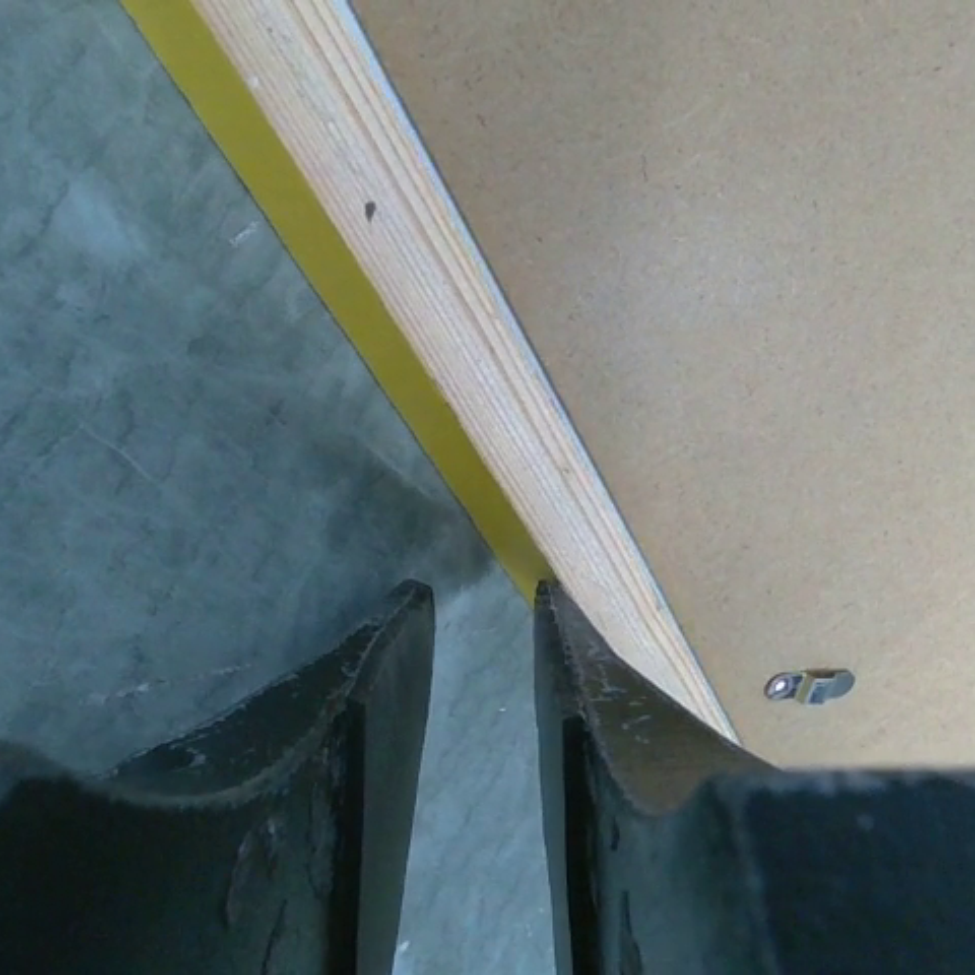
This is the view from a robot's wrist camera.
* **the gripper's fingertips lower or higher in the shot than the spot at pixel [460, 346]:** Lower.
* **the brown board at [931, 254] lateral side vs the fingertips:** Right.
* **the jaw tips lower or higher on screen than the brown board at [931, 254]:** Lower.
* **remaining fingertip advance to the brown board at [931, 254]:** 0.098 m.
